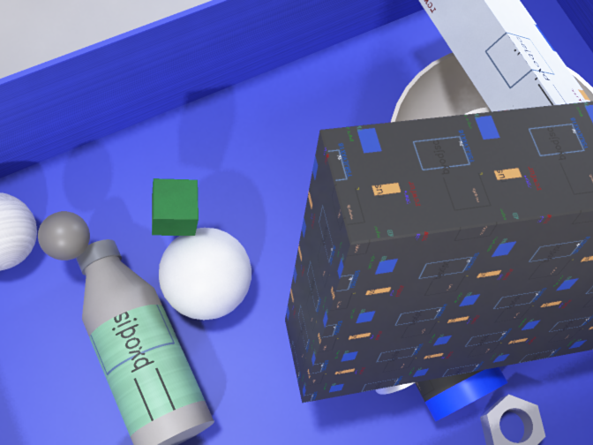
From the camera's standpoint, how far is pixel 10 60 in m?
0.66

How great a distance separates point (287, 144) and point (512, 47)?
0.660ft

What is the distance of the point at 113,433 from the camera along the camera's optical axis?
0.55 m

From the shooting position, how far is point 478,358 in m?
0.47

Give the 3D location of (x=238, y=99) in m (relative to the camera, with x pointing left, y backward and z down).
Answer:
(0.049, -0.650, -0.104)

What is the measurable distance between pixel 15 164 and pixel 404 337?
36.0 cm

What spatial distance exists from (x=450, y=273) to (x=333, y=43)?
1.224ft

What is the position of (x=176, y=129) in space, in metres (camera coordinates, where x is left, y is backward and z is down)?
(0.099, -0.638, -0.077)

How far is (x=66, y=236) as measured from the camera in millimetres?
531

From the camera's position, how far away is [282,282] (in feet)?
1.96

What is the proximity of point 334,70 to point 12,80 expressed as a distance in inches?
10.48

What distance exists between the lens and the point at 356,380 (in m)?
0.46

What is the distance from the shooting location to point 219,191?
2.036 ft

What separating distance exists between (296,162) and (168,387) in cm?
21.4

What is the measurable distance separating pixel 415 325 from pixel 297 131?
0.937 feet

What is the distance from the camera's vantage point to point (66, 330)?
0.58 meters

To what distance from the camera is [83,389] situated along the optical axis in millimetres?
564

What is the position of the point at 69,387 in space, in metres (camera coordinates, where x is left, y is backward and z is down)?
(0.164, -0.564, 0.119)
